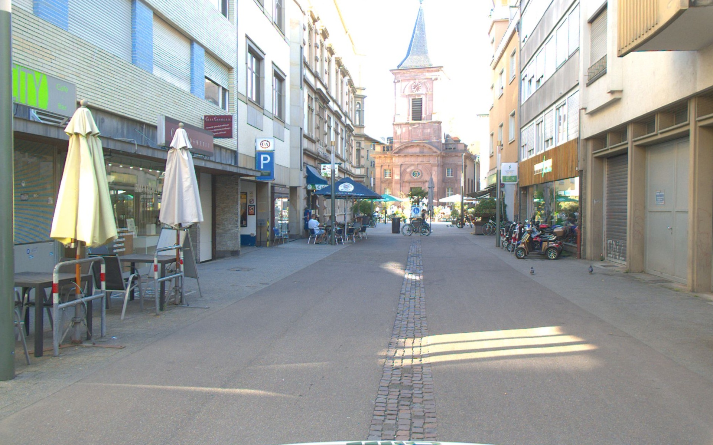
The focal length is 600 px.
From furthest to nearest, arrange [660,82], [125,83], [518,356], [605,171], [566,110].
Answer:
[566,110] → [605,171] → [660,82] → [125,83] → [518,356]

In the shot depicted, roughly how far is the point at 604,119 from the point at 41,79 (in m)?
14.5

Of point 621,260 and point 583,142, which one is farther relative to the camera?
point 583,142

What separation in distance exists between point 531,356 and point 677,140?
936cm

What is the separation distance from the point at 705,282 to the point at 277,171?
1799 centimetres

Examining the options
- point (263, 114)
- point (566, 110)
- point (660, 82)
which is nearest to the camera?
point (660, 82)

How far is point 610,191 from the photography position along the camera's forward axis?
61.1ft

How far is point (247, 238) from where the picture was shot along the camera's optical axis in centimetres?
2476

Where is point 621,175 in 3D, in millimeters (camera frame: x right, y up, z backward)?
(7576, 1212, -17556)

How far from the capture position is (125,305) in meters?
8.40

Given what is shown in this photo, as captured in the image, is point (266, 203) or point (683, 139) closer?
point (683, 139)

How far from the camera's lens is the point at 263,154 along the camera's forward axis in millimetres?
22507

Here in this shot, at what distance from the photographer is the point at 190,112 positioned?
51.5 ft

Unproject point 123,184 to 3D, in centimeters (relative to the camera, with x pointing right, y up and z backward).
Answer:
(-673, 92, -1687)

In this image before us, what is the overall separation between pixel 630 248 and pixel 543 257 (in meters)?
4.91

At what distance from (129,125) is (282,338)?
7246 mm

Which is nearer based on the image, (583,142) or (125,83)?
(125,83)

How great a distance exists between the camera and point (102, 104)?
447 inches

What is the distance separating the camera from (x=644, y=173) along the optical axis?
15.2m

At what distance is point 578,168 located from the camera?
64.3 feet

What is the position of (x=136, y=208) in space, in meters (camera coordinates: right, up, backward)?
(-6.34, 0.27, -16.84)

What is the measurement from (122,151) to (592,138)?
14193mm

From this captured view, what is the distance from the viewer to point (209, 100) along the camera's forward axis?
18.3m
